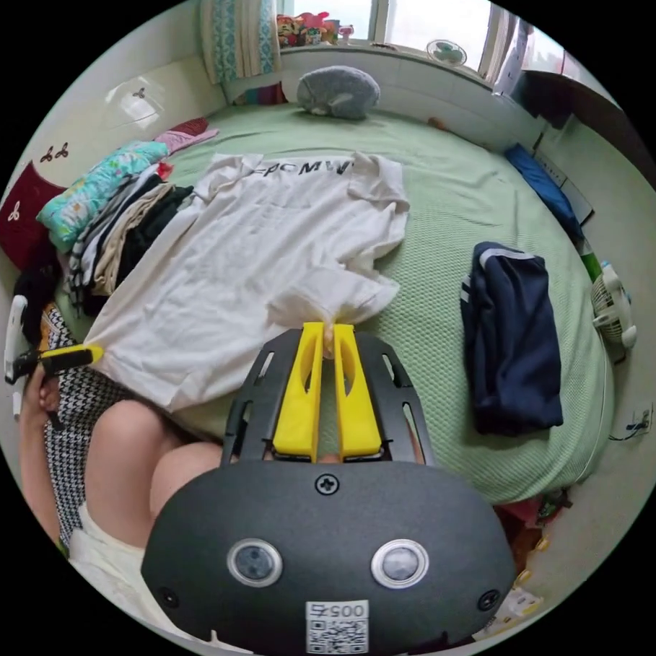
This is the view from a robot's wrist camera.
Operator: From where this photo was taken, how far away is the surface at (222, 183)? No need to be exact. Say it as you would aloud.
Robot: thirty-eight centimetres
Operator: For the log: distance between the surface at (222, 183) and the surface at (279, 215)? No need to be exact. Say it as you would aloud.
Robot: twenty-three centimetres
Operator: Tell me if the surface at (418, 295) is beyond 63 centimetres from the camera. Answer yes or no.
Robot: no
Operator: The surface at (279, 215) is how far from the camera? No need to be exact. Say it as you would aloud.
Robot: thirty-three centimetres
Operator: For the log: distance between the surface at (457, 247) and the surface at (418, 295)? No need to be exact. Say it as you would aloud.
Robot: fifteen centimetres
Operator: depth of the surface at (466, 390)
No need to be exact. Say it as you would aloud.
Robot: twenty-two centimetres
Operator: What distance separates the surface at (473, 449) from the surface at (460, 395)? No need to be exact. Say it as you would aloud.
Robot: eight centimetres
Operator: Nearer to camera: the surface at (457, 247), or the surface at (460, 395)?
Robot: the surface at (460, 395)
